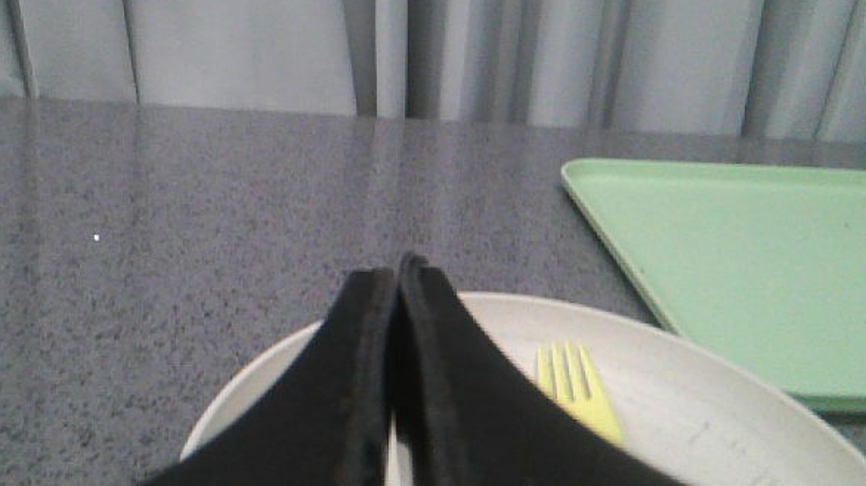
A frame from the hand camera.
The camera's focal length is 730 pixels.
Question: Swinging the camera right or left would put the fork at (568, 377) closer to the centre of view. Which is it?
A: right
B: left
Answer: A: right

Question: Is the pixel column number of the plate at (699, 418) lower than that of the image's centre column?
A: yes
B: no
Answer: B: no

